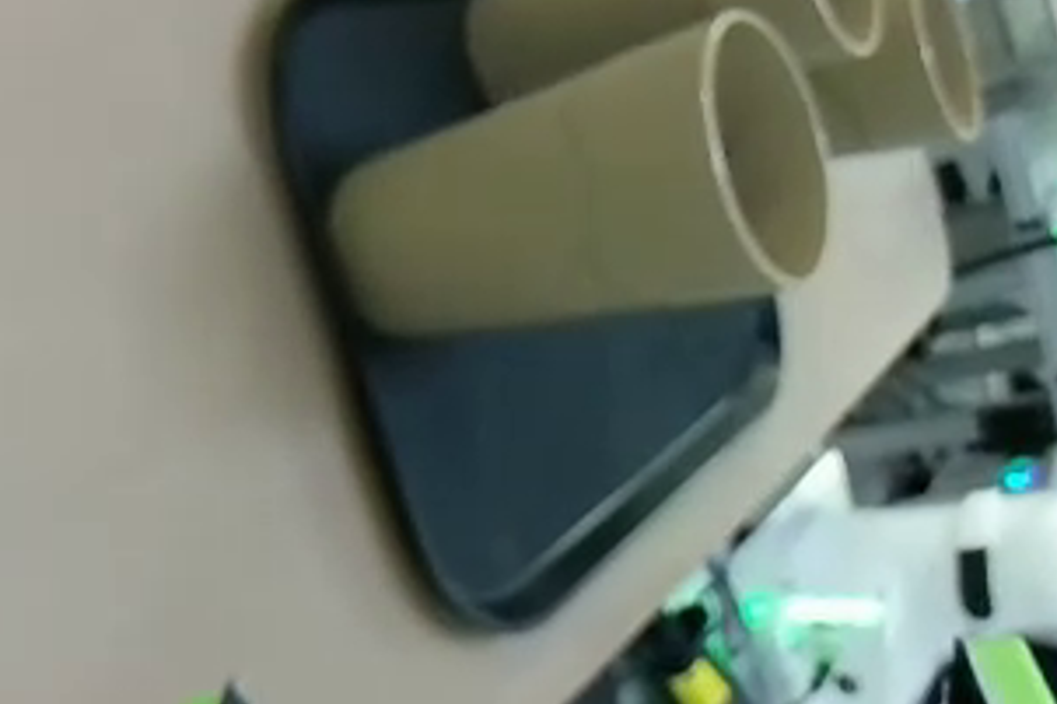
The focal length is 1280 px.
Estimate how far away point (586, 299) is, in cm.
39.5
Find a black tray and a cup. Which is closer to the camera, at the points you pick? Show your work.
Black tray: pixel (526, 450), depth ≈ 51.6 cm
Cup: pixel (652, 180), depth ≈ 35.8 cm
Comparison: 35.8 < 51.6
Closer: cup
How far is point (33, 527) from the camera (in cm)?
32.9
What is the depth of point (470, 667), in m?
0.46
